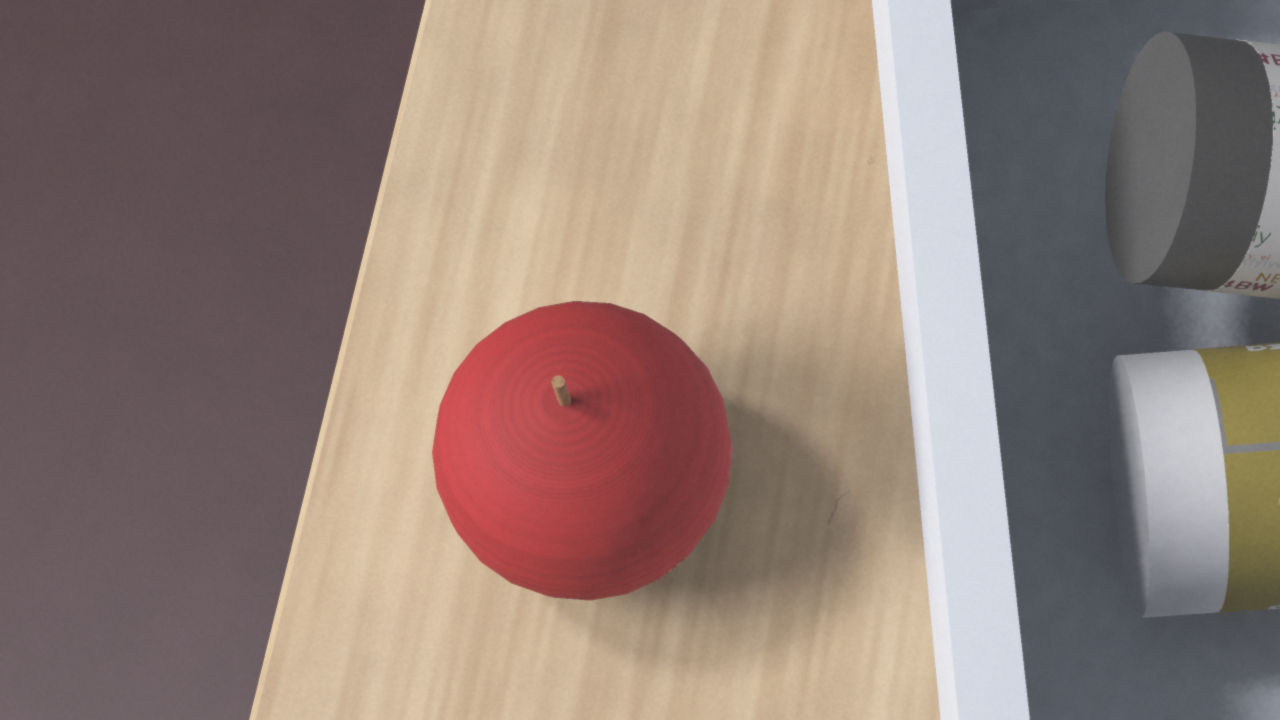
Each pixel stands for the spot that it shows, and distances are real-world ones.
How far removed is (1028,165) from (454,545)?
155mm

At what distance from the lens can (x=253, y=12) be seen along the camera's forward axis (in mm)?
1490

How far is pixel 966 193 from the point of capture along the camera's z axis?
450 millimetres

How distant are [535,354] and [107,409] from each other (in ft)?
3.197

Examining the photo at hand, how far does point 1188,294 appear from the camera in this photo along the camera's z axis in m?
0.515

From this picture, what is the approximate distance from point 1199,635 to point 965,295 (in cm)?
9.8

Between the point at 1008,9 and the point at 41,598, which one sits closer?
the point at 1008,9

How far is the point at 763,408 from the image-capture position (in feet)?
1.699

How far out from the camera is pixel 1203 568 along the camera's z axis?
0.450m

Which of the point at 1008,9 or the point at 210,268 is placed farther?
the point at 210,268

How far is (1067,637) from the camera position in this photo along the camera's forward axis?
48.9cm

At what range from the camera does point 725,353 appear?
1.719 feet

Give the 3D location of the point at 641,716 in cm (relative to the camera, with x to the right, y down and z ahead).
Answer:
(0.0, 7.5, 49.4)

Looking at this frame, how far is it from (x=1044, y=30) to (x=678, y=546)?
159mm

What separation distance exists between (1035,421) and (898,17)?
0.319ft

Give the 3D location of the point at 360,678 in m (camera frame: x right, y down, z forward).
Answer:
(-0.060, 0.068, 0.504)

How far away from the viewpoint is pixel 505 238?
1.772ft

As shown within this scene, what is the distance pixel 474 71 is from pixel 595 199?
46 mm

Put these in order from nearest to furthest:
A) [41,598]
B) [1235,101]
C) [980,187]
[1235,101]
[980,187]
[41,598]

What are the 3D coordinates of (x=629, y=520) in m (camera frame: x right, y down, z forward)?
(-0.002, 0.032, 0.462)

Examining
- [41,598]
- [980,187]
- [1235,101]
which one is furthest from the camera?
[41,598]

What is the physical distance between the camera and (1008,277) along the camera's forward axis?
521 mm

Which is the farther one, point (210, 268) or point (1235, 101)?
point (210, 268)
